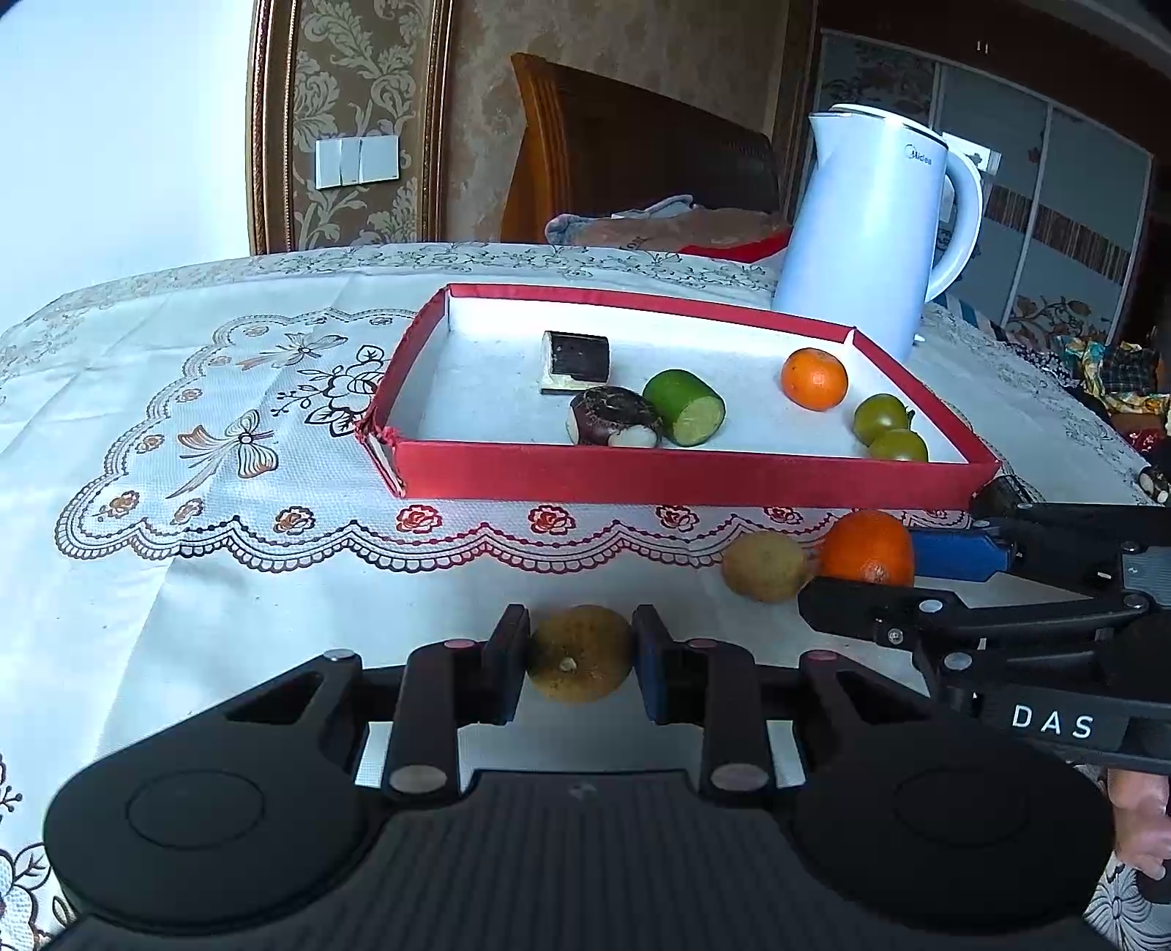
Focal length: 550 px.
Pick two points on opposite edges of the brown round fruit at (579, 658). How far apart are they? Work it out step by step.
Real size ≈ 2.6 cm
Edges: (579, 606), (579, 703)
Apparent size = 703 − 606 = 97 px
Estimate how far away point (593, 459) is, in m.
0.208
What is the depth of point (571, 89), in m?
1.077
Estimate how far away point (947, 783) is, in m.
0.050
